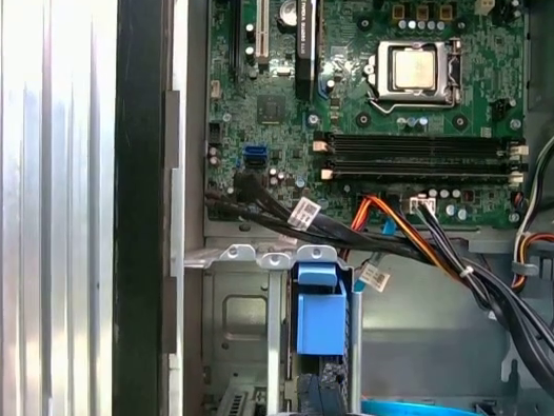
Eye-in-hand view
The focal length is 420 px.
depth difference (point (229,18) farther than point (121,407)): 6.5 inches.
